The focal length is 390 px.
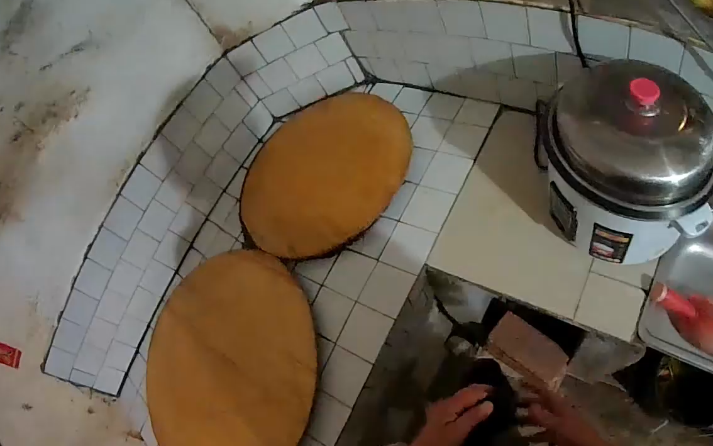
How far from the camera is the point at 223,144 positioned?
116.6cm

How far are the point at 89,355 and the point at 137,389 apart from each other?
0.700ft

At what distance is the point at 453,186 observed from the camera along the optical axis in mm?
837

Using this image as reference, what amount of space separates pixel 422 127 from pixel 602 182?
1.762 ft

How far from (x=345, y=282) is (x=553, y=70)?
0.633 meters

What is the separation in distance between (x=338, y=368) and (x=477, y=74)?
724 mm

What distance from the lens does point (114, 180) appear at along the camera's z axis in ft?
3.046

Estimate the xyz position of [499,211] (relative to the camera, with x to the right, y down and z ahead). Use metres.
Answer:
(0.294, -0.025, 0.770)

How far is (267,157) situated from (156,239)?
42.1 cm

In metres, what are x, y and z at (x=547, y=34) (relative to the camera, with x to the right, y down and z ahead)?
(0.348, -0.375, 0.621)

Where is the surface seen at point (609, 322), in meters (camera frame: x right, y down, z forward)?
(0.441, 0.172, 0.562)

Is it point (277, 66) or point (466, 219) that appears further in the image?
point (277, 66)

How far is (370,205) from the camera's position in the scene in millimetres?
878

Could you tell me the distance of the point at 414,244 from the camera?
0.808 metres

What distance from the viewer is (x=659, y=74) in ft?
1.370

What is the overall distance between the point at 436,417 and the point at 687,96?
0.588 metres

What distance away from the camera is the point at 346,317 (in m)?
0.797

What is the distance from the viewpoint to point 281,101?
120.1 centimetres

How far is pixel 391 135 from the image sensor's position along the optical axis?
93.6 cm
